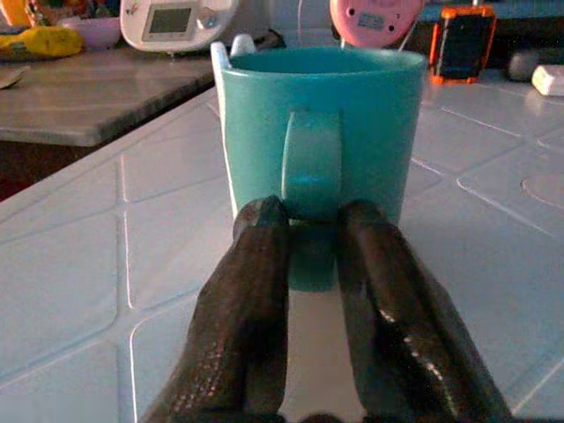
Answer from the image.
As for the spot at pixel <389, 112> and the spot at pixel <426, 43>, the farther away is the spot at pixel <426, 43>.
Of the spot at pixel <549, 202> and the spot at pixel <531, 392>, the one nearer the lens is the spot at pixel <531, 392>.
The Euclidean distance from the spot at pixel <426, 43> to the spot at pixel <389, 112> measures 46.0 centimetres.
The scene depth at the spot at pixel <234, 115> is 11.1 centimetres.
